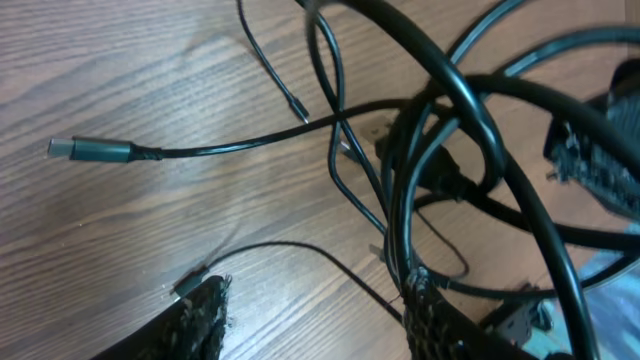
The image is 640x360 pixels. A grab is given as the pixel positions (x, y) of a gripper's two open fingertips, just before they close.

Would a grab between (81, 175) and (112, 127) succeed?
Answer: Yes

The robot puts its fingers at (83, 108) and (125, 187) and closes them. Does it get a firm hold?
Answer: Yes

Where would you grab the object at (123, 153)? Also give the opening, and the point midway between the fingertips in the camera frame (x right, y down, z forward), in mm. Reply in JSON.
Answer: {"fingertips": [[118, 128], [119, 173]], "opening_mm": 38, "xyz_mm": [-170, -25, 271]}

